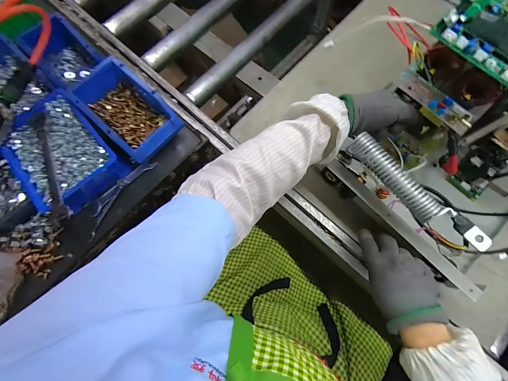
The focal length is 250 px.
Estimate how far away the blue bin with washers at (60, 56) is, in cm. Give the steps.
Edges: (35, 26), (86, 77)
Physical size ≈ 14.9 cm
Size in the image = √((86 − 35)² + (77 − 26)²) = 72 px
Depth = focal length × physical size ÷ size in the image = 250 × 14.9 ÷ 72 = 51.7 cm
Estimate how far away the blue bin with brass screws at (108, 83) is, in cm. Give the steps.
Edges: (90, 73), (163, 146)
Physical size ≈ 19.6 cm
Size in the image = √((163 − 90)² + (146 − 73)²) = 103 px
Depth = focal length × physical size ÷ size in the image = 250 × 19.6 ÷ 103 = 47.6 cm
